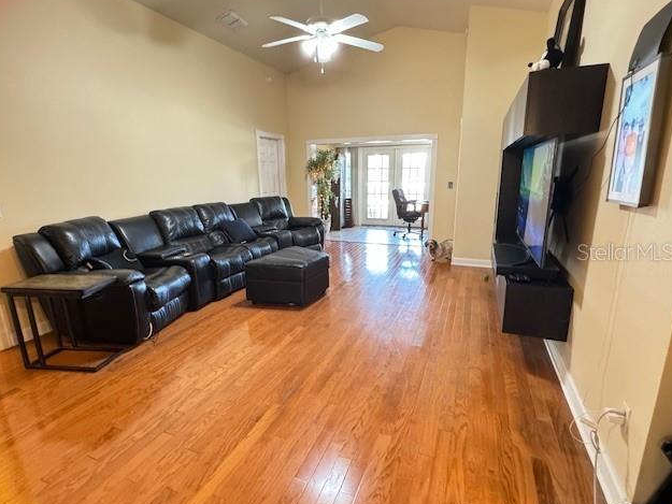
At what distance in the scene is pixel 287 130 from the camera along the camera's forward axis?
698 centimetres

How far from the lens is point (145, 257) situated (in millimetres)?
3427

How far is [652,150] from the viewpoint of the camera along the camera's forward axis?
1.32 metres

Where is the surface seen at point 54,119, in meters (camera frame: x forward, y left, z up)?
(3.13, 2.53, 1.19)

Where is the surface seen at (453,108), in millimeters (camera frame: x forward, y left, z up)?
(5752, -1926, 2368)

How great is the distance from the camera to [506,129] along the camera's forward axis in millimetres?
3559

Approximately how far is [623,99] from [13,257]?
421cm

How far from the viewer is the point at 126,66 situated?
3.75 metres

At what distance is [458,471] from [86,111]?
4.22 m

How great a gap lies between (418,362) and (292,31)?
497 centimetres

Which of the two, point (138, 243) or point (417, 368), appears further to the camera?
point (138, 243)

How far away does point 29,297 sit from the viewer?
2.38 meters

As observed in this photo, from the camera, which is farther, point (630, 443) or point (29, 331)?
point (29, 331)

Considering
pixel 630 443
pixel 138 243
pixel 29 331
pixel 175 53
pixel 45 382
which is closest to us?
pixel 630 443

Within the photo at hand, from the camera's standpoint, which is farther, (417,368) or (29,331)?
(29,331)

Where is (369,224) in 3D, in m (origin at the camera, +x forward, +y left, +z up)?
(9.18, -0.87, 0.73)

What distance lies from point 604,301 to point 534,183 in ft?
4.07

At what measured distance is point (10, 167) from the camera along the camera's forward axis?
9.25 feet

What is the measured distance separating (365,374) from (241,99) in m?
4.99

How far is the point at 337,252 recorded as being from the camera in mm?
6305

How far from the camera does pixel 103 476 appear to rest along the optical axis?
1.60 meters

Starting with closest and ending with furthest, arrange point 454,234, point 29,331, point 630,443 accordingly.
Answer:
point 630,443, point 29,331, point 454,234

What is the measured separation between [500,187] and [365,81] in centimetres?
368
